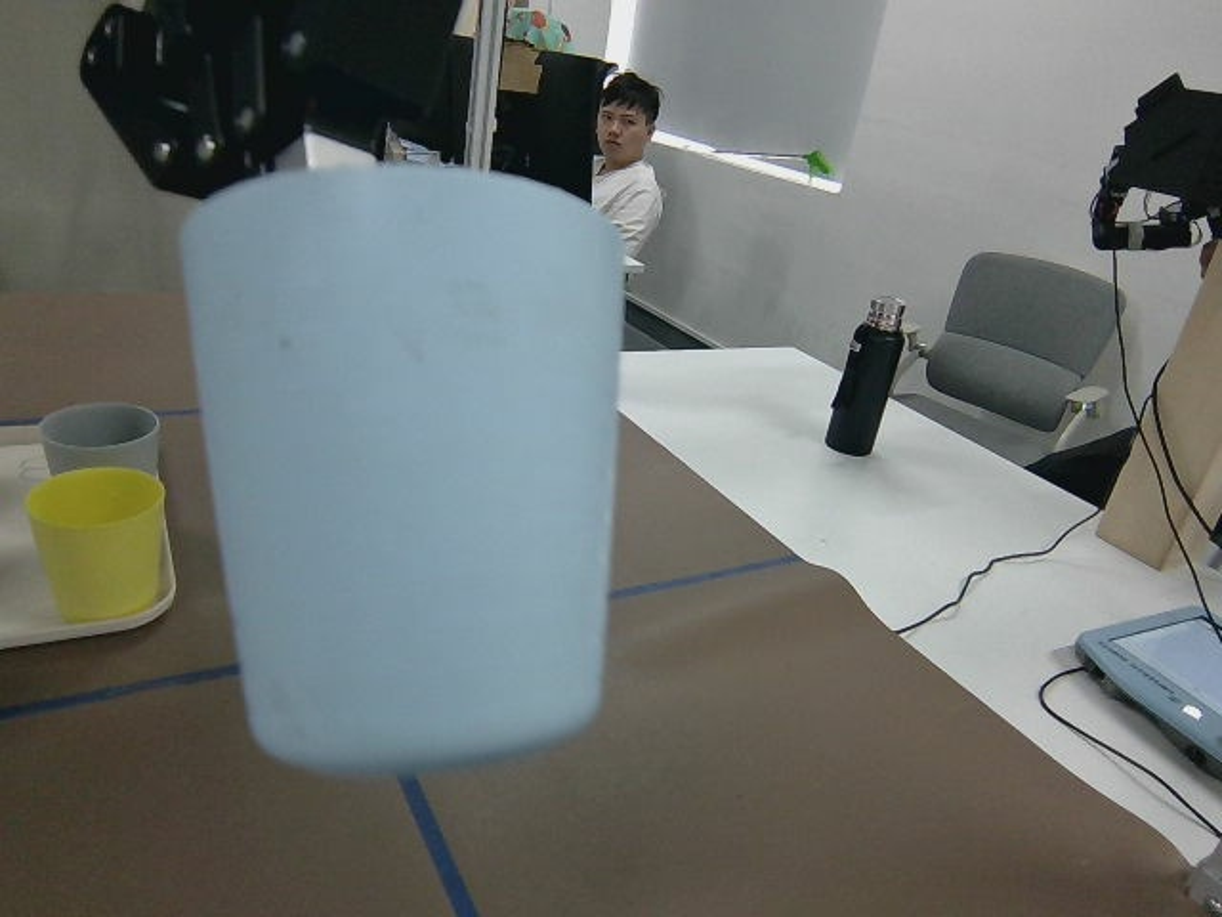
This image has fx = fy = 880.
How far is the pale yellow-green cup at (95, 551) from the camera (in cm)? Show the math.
Physical size ≈ 9.7 cm
Edges: (95, 469), (95, 619)
Size in pixels = 619 − 469 = 150 px
Depth = focal length × physical size ÷ size in pixels = 880 × 9.7 ÷ 150 = 56.9 cm
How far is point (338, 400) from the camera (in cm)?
16.6
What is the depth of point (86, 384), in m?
0.890
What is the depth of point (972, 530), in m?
1.137
